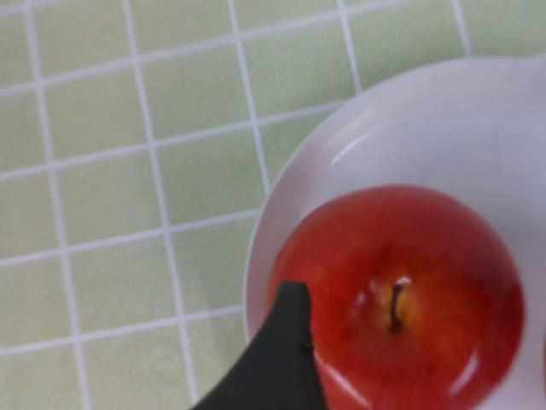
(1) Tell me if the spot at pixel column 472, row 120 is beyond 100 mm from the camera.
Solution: Yes.
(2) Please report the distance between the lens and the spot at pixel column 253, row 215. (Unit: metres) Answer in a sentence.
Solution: The range from the camera to the spot at pixel column 253, row 215 is 0.271 m.
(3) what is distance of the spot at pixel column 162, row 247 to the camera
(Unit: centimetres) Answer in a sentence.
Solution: In camera coordinates, the spot at pixel column 162, row 247 has a depth of 27.9 cm.
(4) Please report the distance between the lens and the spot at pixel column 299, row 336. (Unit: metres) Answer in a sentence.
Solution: Relative to the camera, the spot at pixel column 299, row 336 sits at a depth of 0.080 m.
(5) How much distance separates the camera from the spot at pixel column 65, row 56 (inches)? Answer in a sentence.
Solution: The camera is separated from the spot at pixel column 65, row 56 by 12.0 in.
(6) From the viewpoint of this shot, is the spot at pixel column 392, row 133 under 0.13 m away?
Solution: No.
